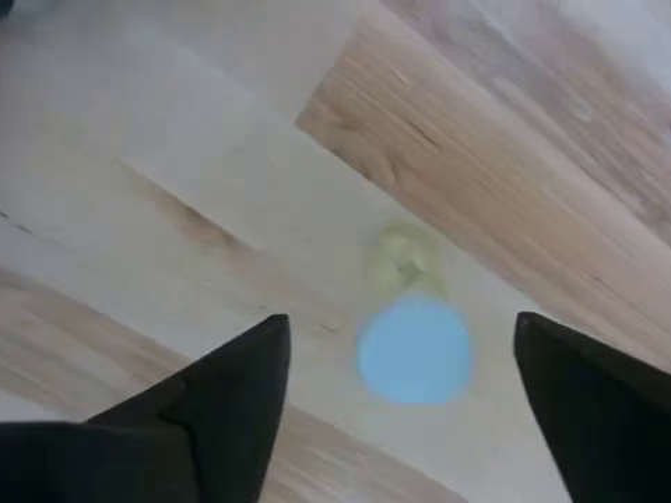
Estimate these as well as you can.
> Give me the depth of the yellowish medicine bottle at <415, 348>. Answer in millimetres.
The yellowish medicine bottle at <415, 348> sits about 98 millimetres away.
> Say which is nearer to the lens: the point at <513, 384> or the point at <647, 249>.
That's the point at <647, 249>.
> Distance of the point at <101, 291> from the lens in millimetres?
That's 171 millimetres.
> From the camera, how far is the point at <543, 481> in millimetres?
It's 187 millimetres away.
